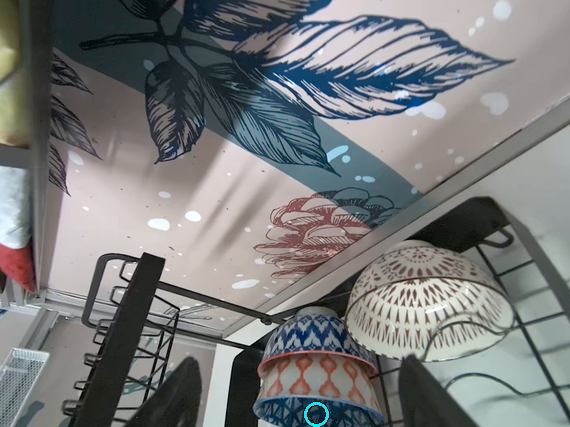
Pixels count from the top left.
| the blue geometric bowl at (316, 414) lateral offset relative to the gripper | 1.8 cm to the right. |
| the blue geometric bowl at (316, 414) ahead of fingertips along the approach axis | 8.9 cm. |
